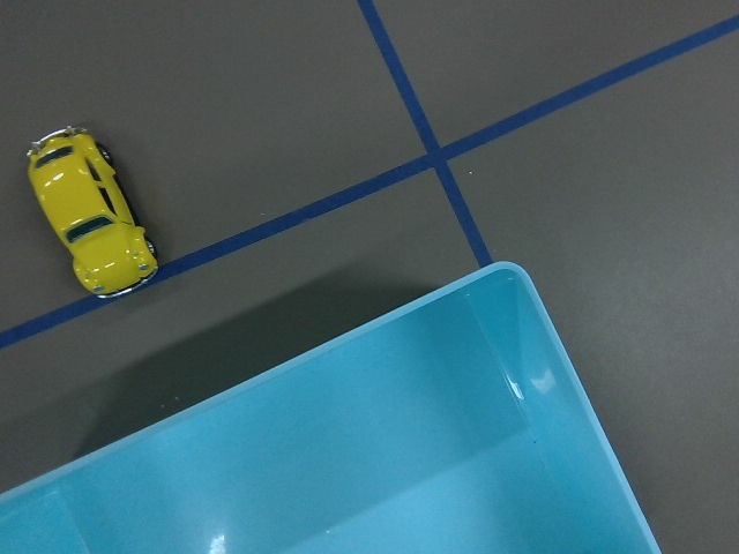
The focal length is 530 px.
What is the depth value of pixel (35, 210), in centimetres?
Approximately 36.2 centimetres.
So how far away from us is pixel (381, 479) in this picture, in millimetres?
Somewhere near 362 millimetres.
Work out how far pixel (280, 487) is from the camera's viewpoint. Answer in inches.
Estimated at 14.1 inches.
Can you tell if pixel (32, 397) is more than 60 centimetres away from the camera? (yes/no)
no
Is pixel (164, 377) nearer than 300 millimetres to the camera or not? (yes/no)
no
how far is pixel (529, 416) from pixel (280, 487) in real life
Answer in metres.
Approximately 0.176 metres.
